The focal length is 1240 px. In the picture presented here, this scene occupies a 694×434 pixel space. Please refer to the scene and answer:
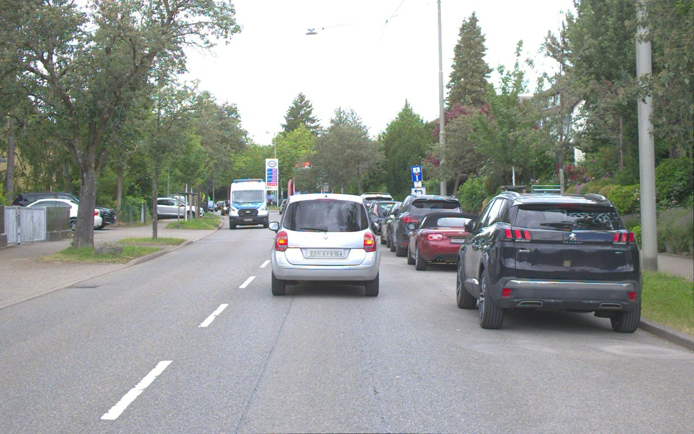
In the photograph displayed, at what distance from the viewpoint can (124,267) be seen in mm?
27996

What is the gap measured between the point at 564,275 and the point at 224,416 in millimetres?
6178

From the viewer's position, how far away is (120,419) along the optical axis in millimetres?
8632

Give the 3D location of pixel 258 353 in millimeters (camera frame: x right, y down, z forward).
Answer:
(-842, 1371, 12181)

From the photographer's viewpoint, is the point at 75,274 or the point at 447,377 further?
the point at 75,274

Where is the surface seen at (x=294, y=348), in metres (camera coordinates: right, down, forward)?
(-0.51, 1.37, 12.52)

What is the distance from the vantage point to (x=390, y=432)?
8.14m

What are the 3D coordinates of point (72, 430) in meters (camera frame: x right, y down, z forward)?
(-1.82, 1.45, 8.29)

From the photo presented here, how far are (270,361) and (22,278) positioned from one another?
1347 cm

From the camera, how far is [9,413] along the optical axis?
906 centimetres

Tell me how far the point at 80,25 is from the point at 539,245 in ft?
62.3

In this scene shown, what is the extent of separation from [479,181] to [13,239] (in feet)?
108

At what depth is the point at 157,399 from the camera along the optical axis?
949cm

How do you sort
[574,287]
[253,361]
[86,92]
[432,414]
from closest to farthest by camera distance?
[432,414] → [253,361] → [574,287] → [86,92]

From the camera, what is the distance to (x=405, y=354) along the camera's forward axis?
480 inches

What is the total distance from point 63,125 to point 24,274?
364 inches

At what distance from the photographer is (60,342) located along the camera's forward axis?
13.6 metres

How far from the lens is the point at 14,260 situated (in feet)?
95.1

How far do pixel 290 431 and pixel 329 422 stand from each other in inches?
12.8

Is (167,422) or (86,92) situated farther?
(86,92)

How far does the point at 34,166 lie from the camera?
7060 cm

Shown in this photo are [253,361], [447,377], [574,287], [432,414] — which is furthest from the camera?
[574,287]

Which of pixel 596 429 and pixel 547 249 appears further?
pixel 547 249
